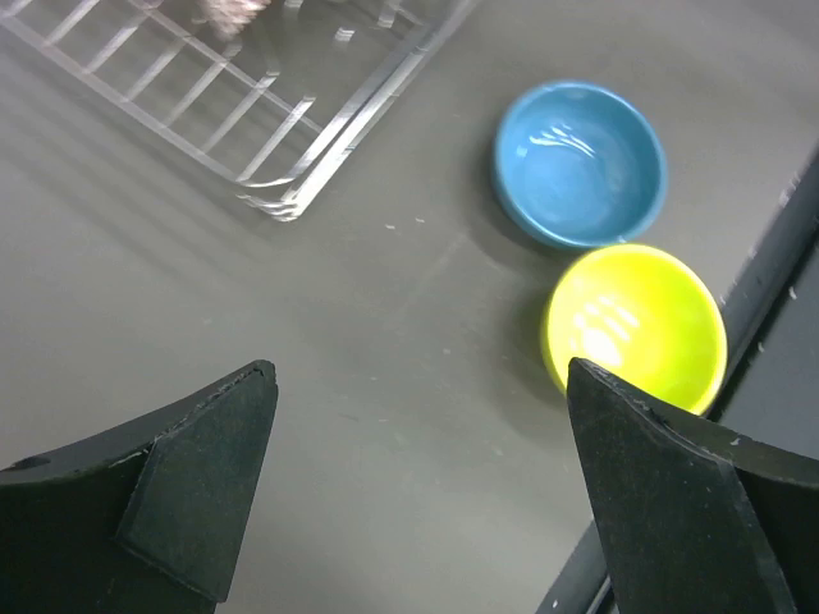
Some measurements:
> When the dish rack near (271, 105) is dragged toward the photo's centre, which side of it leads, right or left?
right
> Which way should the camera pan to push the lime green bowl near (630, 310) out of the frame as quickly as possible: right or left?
left
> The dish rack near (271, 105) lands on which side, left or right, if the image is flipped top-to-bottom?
left
